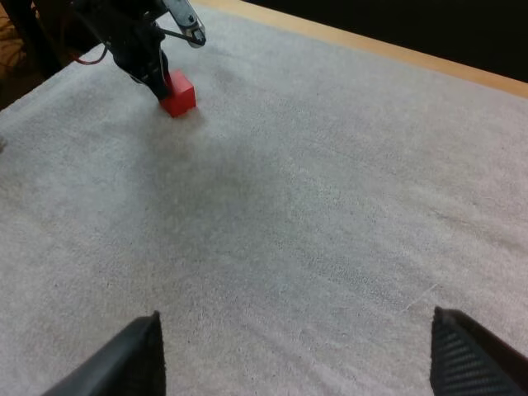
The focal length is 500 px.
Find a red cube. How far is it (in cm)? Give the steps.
Location: (179, 92)
Endpoints: (162, 108), (190, 82)
Apparent size = √((190 − 162)² + (108 − 82)²) = 38 px
True size ≈ 5.2 cm
Distance = focal length × true size / apparent size = 500 × 5.2 / 38 = 68.4 cm
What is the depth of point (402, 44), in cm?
76.8
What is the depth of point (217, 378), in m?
0.452
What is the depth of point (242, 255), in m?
0.533
